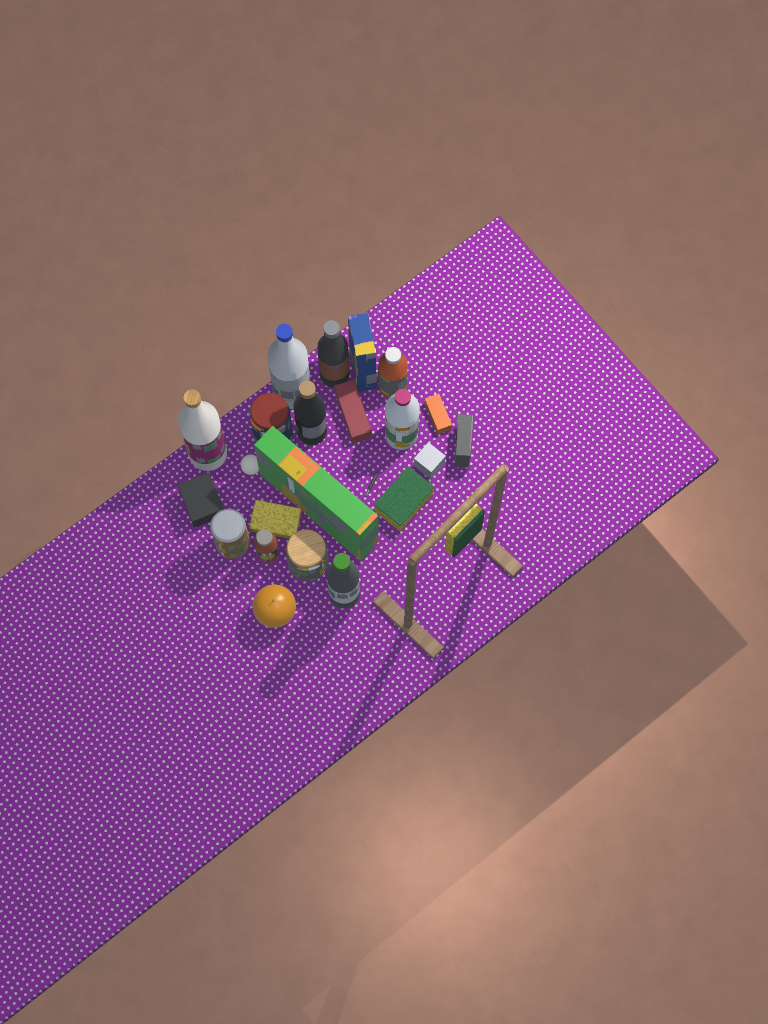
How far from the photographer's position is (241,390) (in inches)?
161.32

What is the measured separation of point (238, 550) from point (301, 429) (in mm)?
265

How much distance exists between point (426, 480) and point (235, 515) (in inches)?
15.07

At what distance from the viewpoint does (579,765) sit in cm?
383.0

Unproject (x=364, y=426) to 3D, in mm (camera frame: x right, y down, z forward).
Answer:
(-38, -167, 3334)

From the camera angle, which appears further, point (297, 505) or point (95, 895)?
point (297, 505)

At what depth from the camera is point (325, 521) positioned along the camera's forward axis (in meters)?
3.24

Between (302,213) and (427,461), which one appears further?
(302,213)

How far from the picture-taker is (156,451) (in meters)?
4.05

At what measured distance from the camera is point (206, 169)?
427.5 cm

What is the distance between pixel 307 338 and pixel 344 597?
1125mm

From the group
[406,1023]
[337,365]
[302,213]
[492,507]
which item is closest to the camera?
[492,507]

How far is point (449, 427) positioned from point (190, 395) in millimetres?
558

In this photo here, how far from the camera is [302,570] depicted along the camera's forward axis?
10.512 feet

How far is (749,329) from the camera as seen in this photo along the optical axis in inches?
163.34

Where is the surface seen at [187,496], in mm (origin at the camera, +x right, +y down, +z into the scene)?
(-379, -30, 3284)

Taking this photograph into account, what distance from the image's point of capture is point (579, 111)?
4.33 m

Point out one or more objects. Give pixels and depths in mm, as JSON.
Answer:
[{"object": "jar", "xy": [270, 416], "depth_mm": 3223}]
